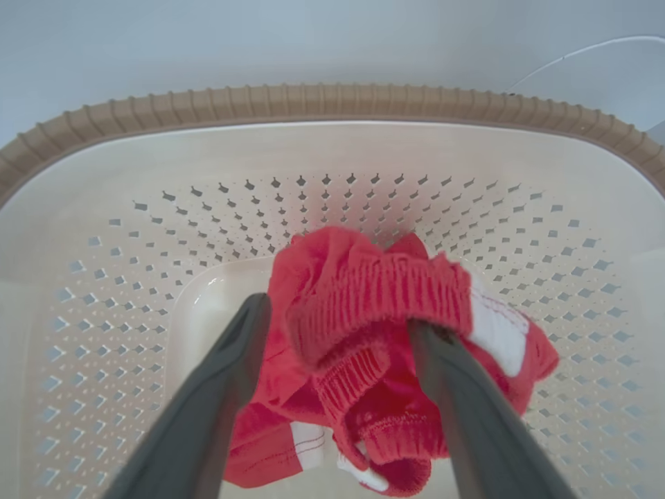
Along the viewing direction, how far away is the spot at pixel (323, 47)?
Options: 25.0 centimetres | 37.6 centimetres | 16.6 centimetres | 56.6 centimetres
16.6 centimetres
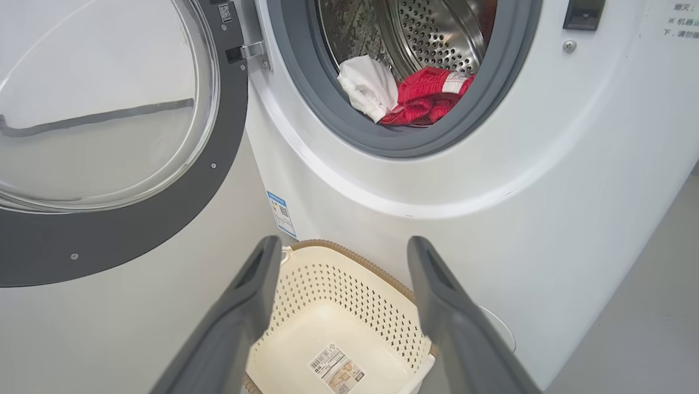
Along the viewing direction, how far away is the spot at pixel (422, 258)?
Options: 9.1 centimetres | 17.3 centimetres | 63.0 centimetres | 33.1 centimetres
9.1 centimetres
